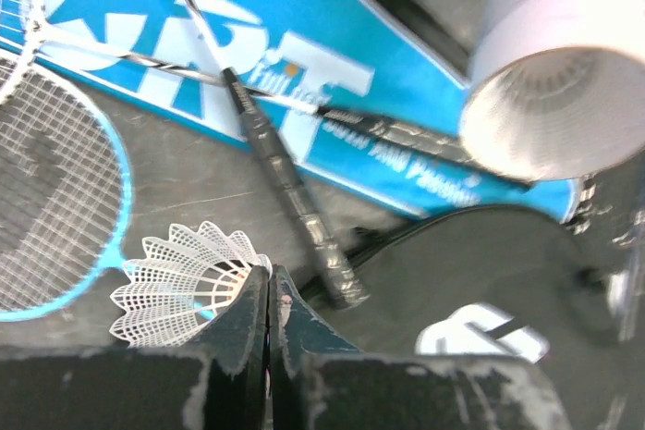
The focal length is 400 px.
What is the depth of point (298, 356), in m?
0.07
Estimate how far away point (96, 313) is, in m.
0.33
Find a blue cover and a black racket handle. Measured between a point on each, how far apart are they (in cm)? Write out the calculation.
Blue cover: at (318, 50), depth ≈ 33.4 cm
Black racket handle: at (345, 288), depth ≈ 30.0 cm
Difference in the image plane ≈ 19.5 cm
Depth difference = 33.4 − 30.0 = 3.4 cm
Straight-line distance = √(difference in the image plane² + depth difference²) = √(19.5² + 3.4²) = 19.8 cm
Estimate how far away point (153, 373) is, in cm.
3.3
